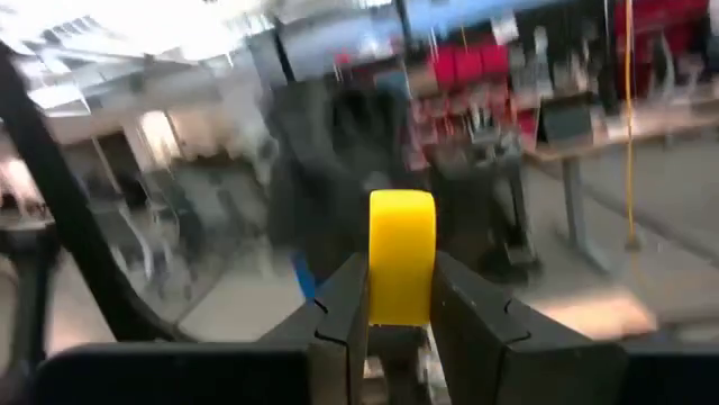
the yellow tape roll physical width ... 17 millimeters
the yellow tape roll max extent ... 37 millimeters
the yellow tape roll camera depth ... 99 millimeters
